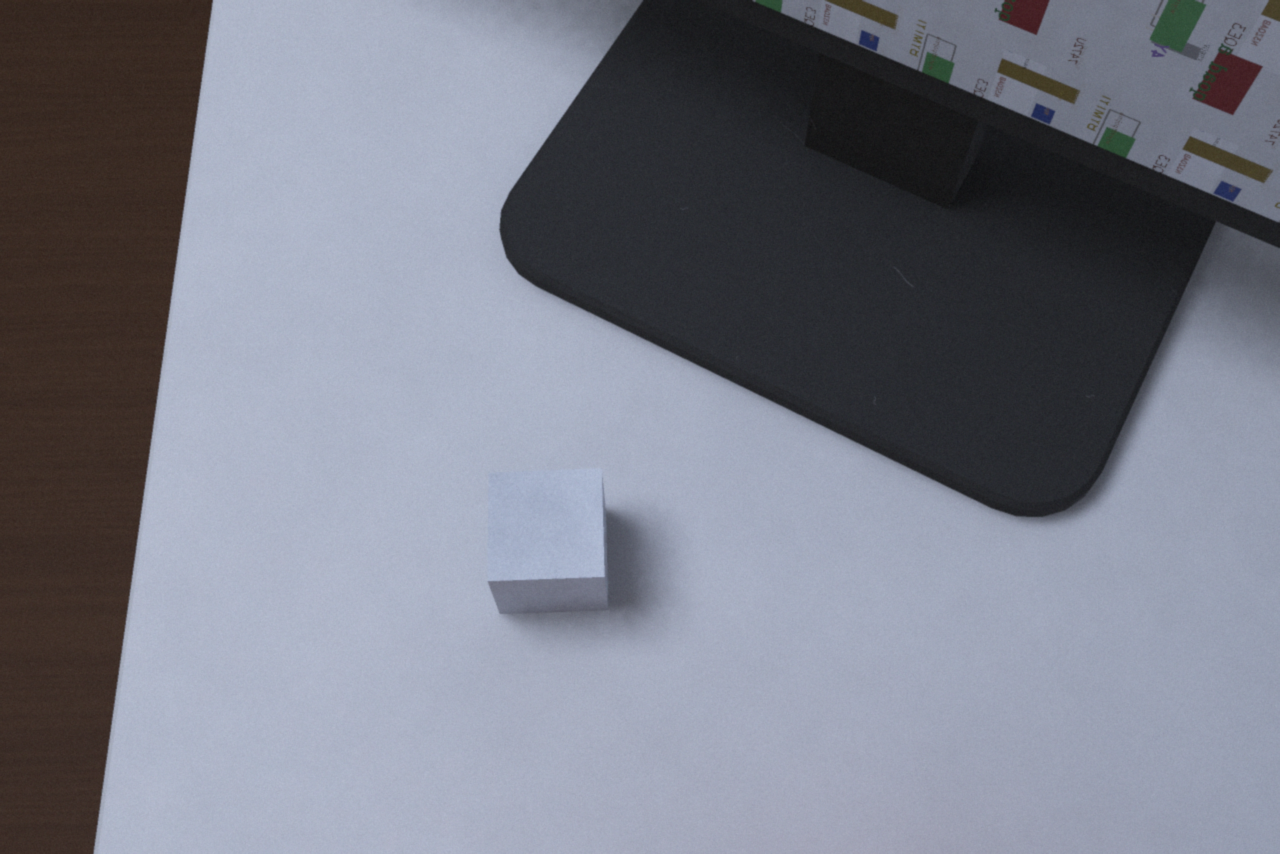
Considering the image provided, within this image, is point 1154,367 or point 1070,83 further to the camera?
point 1154,367

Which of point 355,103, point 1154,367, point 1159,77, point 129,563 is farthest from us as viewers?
point 129,563

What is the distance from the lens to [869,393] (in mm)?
452

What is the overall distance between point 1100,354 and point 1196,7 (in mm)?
140

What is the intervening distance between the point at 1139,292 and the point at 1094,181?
4.5 centimetres

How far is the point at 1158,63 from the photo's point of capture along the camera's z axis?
1.194ft

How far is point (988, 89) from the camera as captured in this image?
0.405 m

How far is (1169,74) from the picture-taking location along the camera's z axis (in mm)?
365

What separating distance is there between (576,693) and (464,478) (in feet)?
0.263

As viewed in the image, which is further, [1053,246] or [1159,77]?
[1053,246]

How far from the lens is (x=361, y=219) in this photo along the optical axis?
0.493 metres

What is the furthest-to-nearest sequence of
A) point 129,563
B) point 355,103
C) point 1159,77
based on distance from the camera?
point 129,563 → point 355,103 → point 1159,77

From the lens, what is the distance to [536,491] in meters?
0.414

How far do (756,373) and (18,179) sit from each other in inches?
52.20

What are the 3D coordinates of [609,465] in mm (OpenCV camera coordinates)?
(-10, 13, 454)

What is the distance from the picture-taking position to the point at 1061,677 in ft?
1.390

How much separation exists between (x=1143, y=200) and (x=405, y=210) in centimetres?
25.7

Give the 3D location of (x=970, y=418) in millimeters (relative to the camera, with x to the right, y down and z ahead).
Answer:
(106, -3, 448)

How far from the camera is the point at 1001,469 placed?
0.441 metres

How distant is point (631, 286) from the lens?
469mm

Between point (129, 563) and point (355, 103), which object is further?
point (129, 563)

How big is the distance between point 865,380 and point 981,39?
0.379 feet

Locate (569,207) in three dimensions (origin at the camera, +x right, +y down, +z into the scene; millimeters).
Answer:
(-24, -76, 482)
